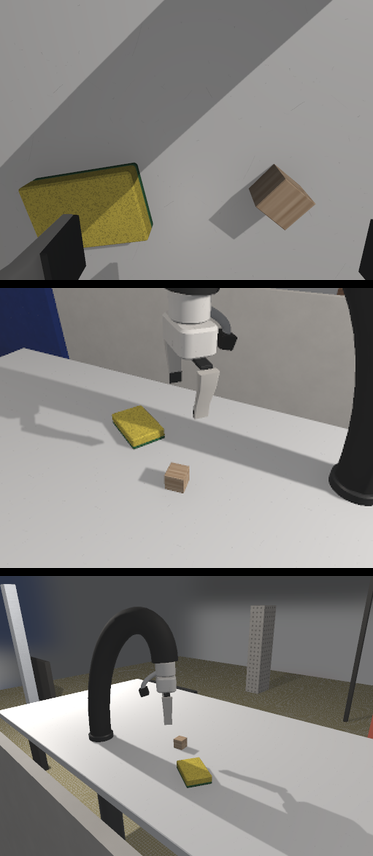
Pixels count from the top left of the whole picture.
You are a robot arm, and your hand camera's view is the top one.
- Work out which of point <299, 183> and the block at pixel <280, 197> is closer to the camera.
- The block at pixel <280, 197>.
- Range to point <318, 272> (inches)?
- Approximately 10 inches.
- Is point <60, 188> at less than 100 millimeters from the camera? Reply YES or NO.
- NO.
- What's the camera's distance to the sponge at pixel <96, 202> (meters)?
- Approximately 0.22 meters.
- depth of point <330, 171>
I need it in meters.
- Approximately 0.22 meters.
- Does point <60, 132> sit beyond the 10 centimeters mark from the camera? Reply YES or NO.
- YES.
